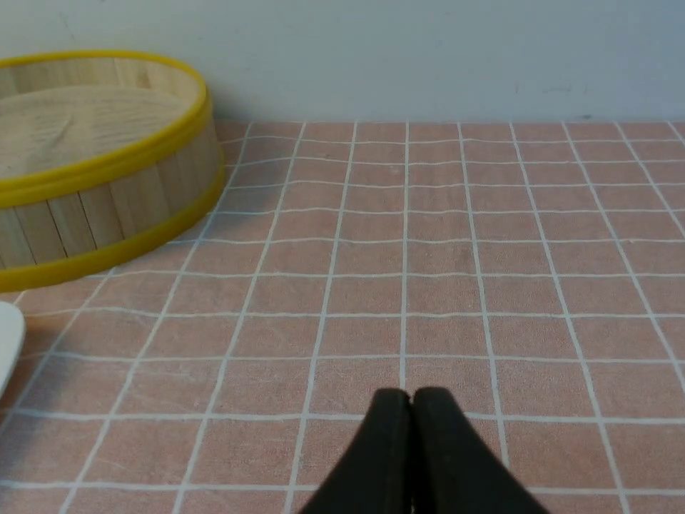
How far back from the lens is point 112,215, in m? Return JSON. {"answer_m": 0.423}
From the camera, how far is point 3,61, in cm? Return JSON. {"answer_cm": 58.2}
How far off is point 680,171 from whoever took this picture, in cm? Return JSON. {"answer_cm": 49.7}
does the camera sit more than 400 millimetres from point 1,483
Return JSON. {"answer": false}
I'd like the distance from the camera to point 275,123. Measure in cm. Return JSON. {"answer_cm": 61.7}
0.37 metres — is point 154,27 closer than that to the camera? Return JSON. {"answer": false}
